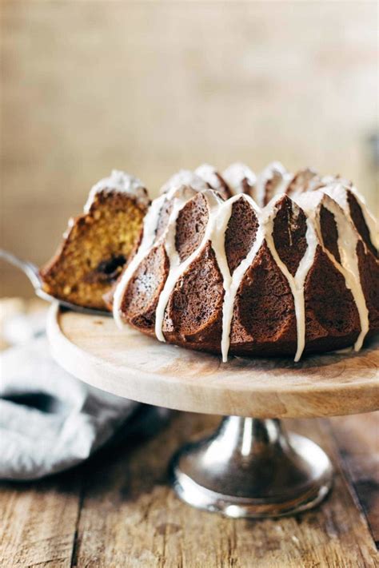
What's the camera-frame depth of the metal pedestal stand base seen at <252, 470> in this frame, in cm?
80.3 centimetres.
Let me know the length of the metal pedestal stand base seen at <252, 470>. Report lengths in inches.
5.1 inches.
